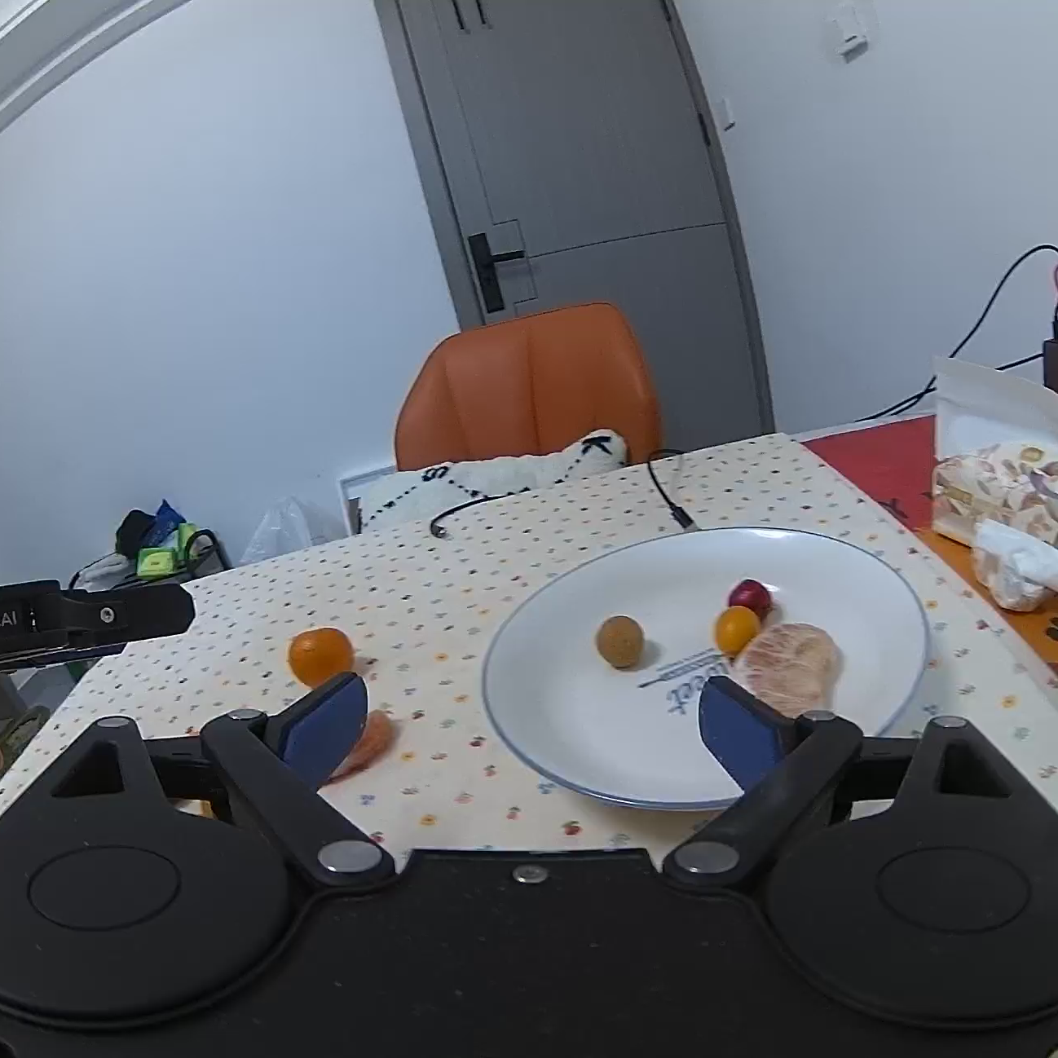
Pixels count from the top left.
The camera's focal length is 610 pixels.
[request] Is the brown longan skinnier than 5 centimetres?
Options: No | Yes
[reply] Yes
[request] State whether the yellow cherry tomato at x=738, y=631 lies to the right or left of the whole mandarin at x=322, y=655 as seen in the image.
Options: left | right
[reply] right
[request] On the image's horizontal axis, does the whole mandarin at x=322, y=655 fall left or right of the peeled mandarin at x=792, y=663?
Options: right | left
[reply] left
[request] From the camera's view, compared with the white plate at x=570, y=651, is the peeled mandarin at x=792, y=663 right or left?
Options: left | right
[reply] right
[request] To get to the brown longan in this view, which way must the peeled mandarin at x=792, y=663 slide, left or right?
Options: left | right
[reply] left
